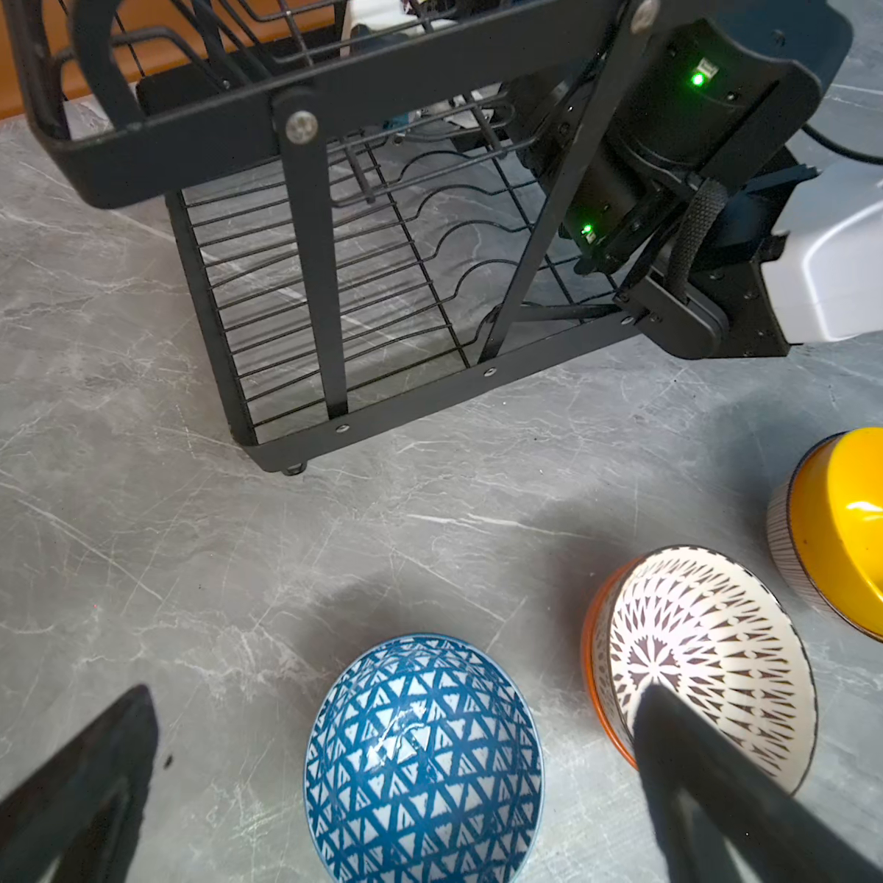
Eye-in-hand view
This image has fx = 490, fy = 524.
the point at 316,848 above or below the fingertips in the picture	below
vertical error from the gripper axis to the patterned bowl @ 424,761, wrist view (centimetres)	down 19
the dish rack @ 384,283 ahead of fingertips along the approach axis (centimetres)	33
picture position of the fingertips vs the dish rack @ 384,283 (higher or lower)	lower
